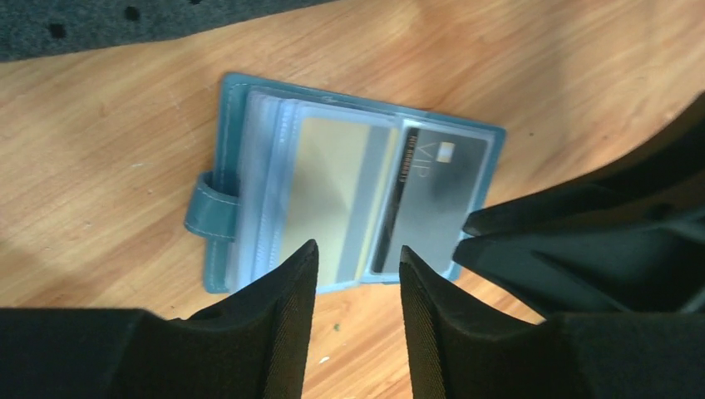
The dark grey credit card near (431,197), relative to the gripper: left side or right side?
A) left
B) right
B) right
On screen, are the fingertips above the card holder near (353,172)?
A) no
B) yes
A) no
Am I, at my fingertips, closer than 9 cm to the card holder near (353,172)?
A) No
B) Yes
B) Yes
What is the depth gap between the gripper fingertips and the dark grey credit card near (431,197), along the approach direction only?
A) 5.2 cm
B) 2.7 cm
A) 5.2 cm
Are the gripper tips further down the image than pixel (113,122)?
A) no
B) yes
B) yes
